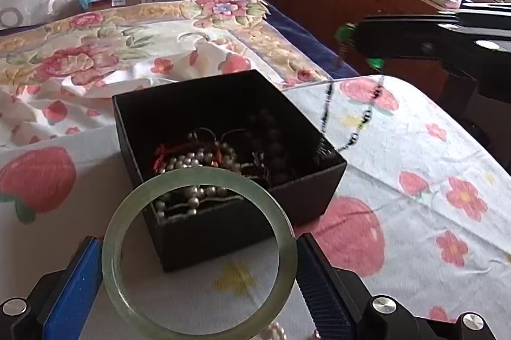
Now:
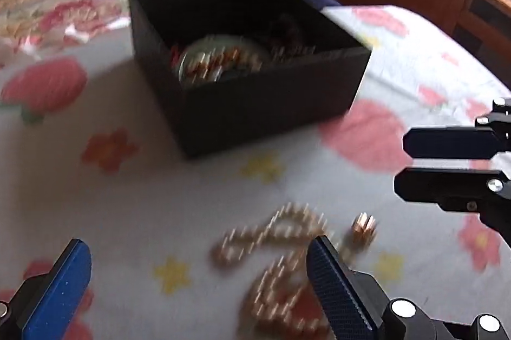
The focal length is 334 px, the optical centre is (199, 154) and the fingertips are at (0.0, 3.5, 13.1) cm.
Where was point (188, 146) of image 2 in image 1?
[165, 263]
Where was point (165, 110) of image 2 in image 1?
[147, 219]
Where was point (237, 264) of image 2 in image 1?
out of view
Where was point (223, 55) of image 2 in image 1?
[203, 166]
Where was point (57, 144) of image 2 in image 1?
[48, 245]
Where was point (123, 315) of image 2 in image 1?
out of view
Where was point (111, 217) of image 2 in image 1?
[98, 322]
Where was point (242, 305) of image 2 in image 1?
out of view
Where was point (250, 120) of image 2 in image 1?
[224, 240]
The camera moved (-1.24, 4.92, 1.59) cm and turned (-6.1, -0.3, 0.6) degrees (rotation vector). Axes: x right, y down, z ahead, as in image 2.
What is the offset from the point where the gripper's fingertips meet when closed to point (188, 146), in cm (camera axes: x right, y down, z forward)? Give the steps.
Same point in image 1: (165, 263)
Lens distortion: small
With the camera's turn undone = (165, 263) rotated by (6.1, 0.3, -0.6) degrees = (169, 225)
Shift in y = 225 - 146 = 79 px
Pixels from centre = 225 - 154 = 71 px
Depth = (focal length * move down - pixels from centre * move ahead) / shift = (334 * 4.92 - 71 * 1.59) / 79 = (1643.28 - 112.89) / 79 = 1530.39 / 79 = 19.4 cm
Right of the camera = (x - centre x) * depth / focal length = (188 - 199) * 19.4 / 334 = -0.6 cm
Down from the camera = (y - centre y) * depth / focal length = (146 - 154) * 19.4 / 334 = -0.5 cm
Offset = (right, down, depth) - fingertips = (-0.6, -0.5, 19.4) - (0.0, 3.5, 13.1) = (-0.6, -4.0, 6.3) cm
Between the fingers? no
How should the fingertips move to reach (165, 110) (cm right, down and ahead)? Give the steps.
Same point in image 1: (147, 219)
Lens distortion: small
With the camera's turn undone = (147, 219) rotated by (6.1, 0.3, -0.6) degrees = (150, 183)
Shift in y = 183 - 110 = 73 px
Pixels from centre = 183 - 154 = 29 px
Depth = (focal length * move down - pixels from centre * move ahead) / shift = (334 * 4.92 - 29 * 1.59) / 73 = (1643.28 - 46.11) / 73 = 1597.17 / 73 = 21.9 cm
Right of the camera ≈ -2.3 cm
Down from the camera ≈ -3.0 cm
Offset = (right, down, depth) - fingertips = (-2.3, -3.0, 21.9) - (0.0, 3.5, 13.1) = (-2.3, -6.5, 8.8) cm
Between the fingers? no
